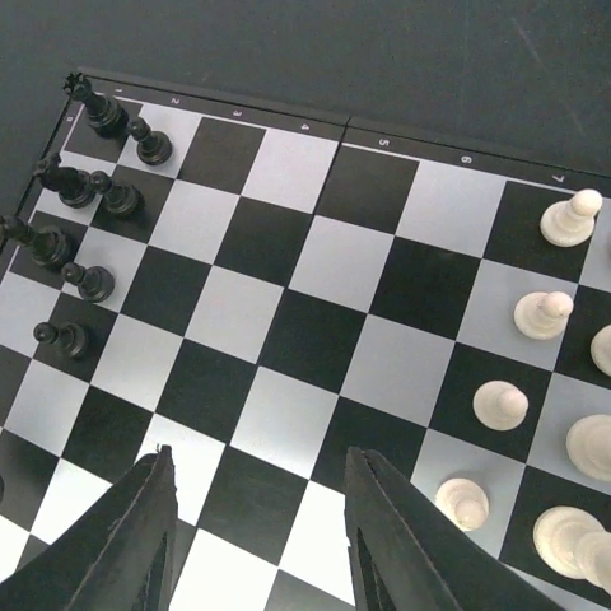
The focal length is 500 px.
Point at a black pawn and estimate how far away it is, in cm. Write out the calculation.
Location: (155, 147)
Edges: (143, 120), (160, 163)
Span in pixels = sqrt((160 - 143)^2 + (163 - 120)^2) = 46 px
Physical span ≈ 2.0 cm
Depth = focal length * physical span / span in pixels = 500 * 2.0 / 46 = 21.7 cm
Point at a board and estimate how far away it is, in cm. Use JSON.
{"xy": [322, 270], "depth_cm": 19.0}
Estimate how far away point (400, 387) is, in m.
0.173
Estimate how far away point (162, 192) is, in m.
0.216
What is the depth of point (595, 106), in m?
0.193
